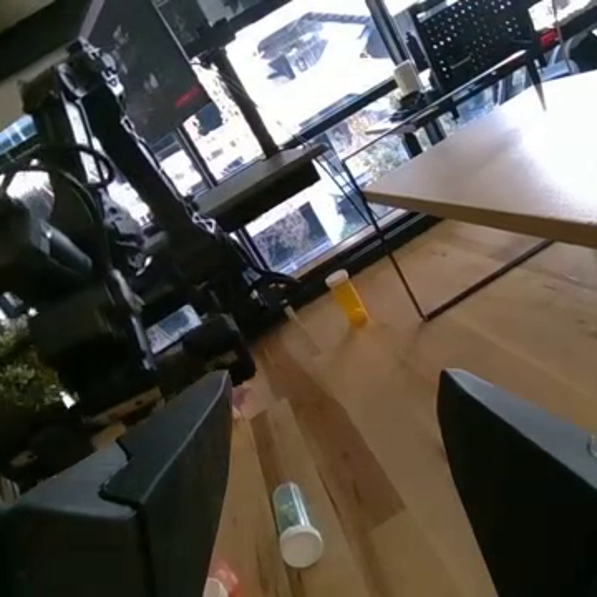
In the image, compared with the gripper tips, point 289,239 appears higher.
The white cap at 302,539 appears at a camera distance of 33.3 centimetres.
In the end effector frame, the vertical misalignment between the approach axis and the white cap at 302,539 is 20.1 centimetres down.
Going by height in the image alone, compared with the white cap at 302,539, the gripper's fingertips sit higher.
